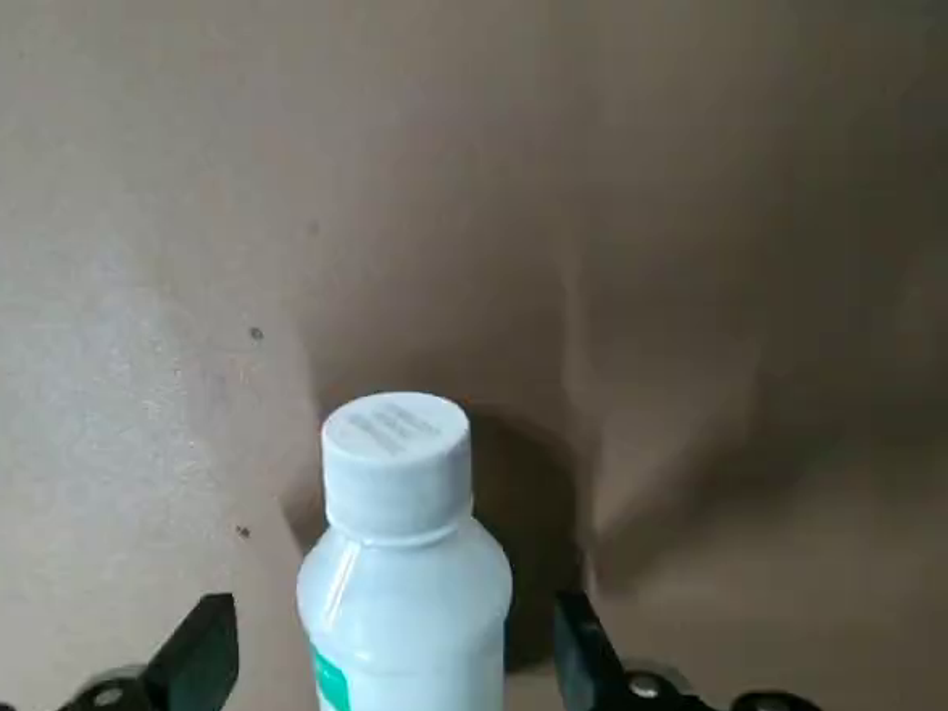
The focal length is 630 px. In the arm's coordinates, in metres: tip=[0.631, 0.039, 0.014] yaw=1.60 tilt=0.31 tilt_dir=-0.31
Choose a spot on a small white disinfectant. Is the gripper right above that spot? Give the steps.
Small white disinfectant: at (402, 547)
Going straight down, the gripper lands at: (399, 605)
Error right in the picture ≈ 0.006 m
Error up in the picture ≈ 0.039 m
Picture right, in the arm's axes = (cos(yaw), sin(yaw)) = (cos(1.60), sin(1.60)) = (-0.029, 1.000)
Picture up, in the arm's axes = (-sin(yaw), cos(yaw)) = (-1.000, -0.029)
Move = error right × picture right + error up × picture up = 0.006 × (-0.029, 1.000) + 0.039 × (-1.000, -0.029) = (-0.039, 0.005) m
New position = tip + move = (0.631, 0.039) + (-0.039, 0.005) = (0.592, 0.044) m
Length of the move = √((-0.039)² + 0.005²) = 0.039 m
Lined up (within 0.02 m)? 0.039 ≥ 0.02, so no
